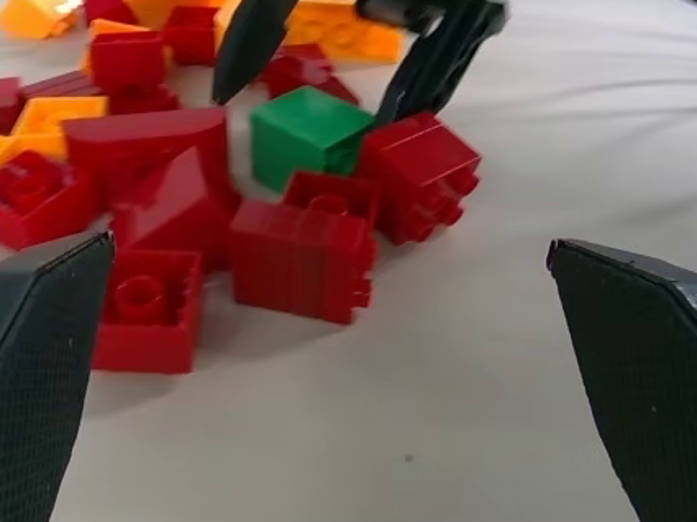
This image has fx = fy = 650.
Quick sanity check: pixel (497, 15) more than 20 cm out from the camera? Answer: Yes.
For this image, determine the depth of pixel (102, 102). (in centimetres) Answer: Seen from the camera, pixel (102, 102) lies at a depth of 24.0 cm.
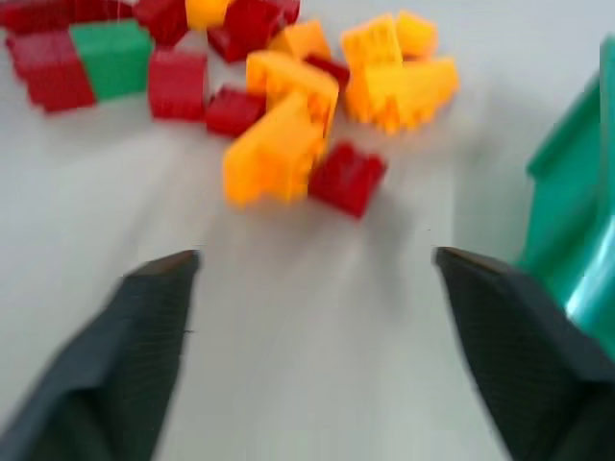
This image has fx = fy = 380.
Quick sanity check: pixel (367, 36) more than 40 cm out from the camera? Answer: No.
For this image, determine the depth of pixel (444, 109). (in centimetres) Answer: Seen from the camera, pixel (444, 109) lies at a depth of 25.4 cm.
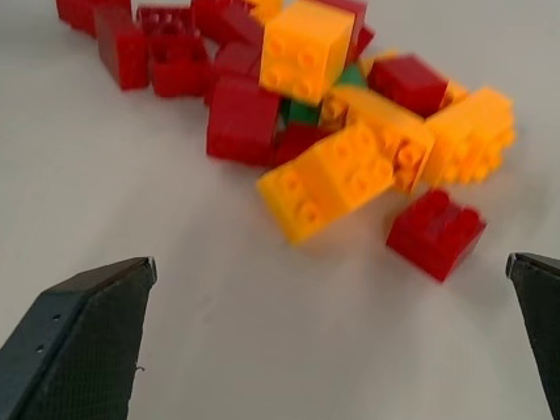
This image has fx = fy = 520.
Quick sanity check: pixel (215, 193) more than 30 cm out from the camera? Answer: No.
For this image, determine the depth of pixel (472, 268). (in centimetres) Answer: Seen from the camera, pixel (472, 268) lies at a depth of 21.7 cm.
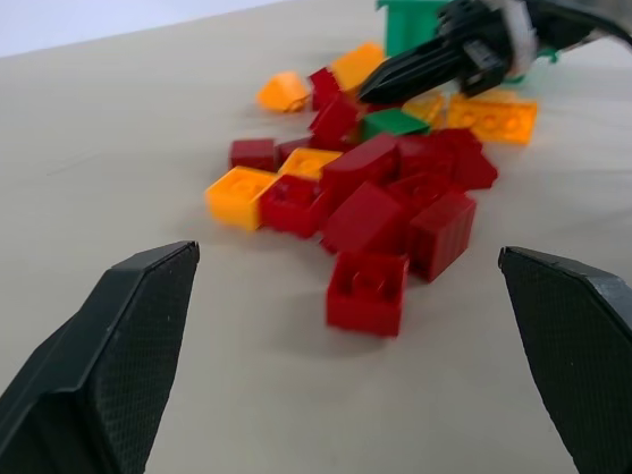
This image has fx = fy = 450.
Quick sanity check: pixel (405, 106) more than 71 cm out from the camera? Answer: No.
For this image, determine the depth of pixel (410, 140). (in centimetres) Answer: Seen from the camera, pixel (410, 140) lies at a depth of 26.8 cm.
